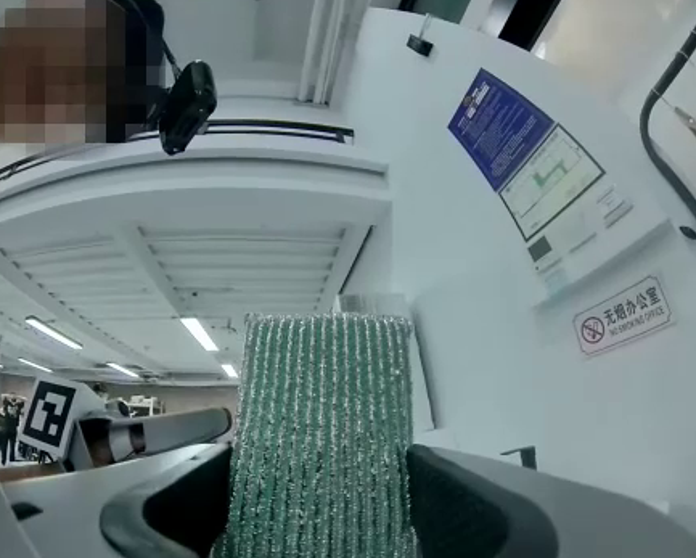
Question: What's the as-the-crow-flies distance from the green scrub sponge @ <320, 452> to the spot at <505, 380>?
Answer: 0.87 m

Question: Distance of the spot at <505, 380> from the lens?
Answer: 0.71 m

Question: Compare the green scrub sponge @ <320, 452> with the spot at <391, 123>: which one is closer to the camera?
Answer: The green scrub sponge @ <320, 452>

